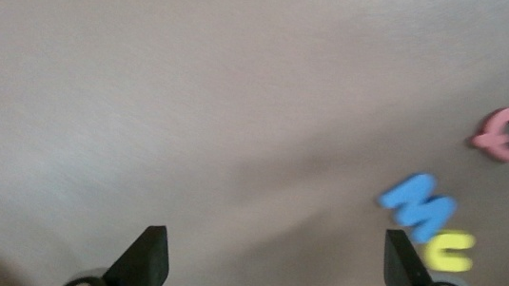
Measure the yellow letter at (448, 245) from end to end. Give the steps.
True size: about 2.6 cm
Edge pixels: (447, 272), (449, 230)
Size in the image = sqrt((449 - 447)^2 + (272 - 230)^2) = 42 px
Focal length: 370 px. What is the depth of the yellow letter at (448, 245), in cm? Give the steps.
Distance = focal length * true size / size in the image = 370 * 2.6 / 42 = 22.9 cm
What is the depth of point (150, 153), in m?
0.224
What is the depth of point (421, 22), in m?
0.220
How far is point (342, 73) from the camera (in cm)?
22.2
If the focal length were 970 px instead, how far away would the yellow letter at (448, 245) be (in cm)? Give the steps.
Distance = focal length * true size / size in the image = 970 * 2.6 / 42 = 60.0 cm
